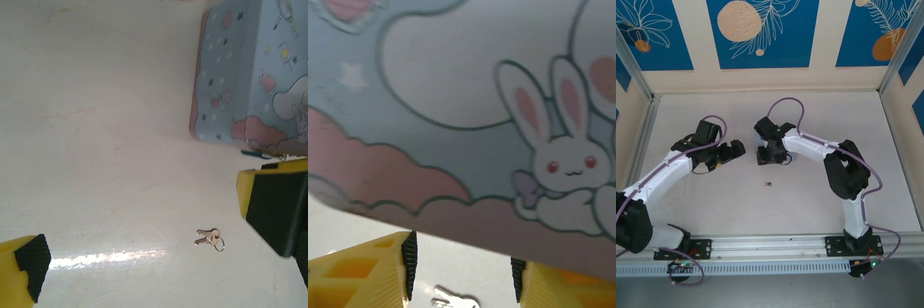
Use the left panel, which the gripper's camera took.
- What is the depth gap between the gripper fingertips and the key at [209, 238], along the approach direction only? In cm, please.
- 13.4cm
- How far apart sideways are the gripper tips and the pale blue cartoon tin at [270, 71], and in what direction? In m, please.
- Right: 0.071m
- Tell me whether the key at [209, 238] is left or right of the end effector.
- Right
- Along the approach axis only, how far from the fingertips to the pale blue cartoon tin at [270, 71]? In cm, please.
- 12.1cm
